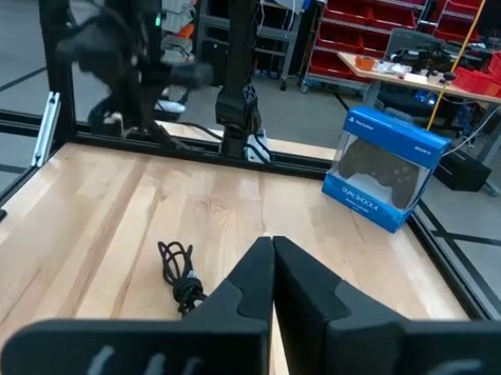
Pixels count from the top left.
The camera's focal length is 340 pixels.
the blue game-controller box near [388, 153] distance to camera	23.8 inches
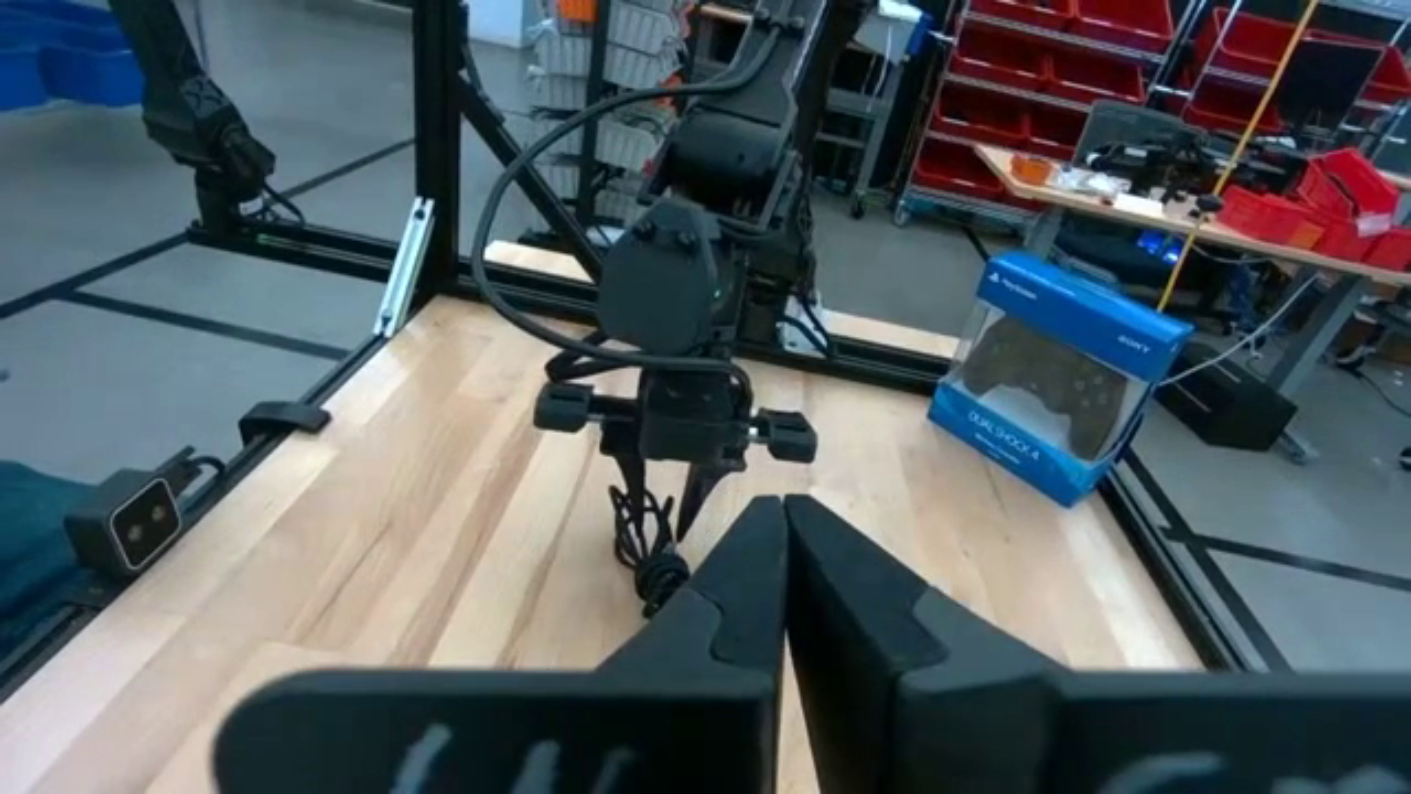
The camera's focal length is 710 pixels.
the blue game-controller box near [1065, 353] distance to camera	25.2 inches
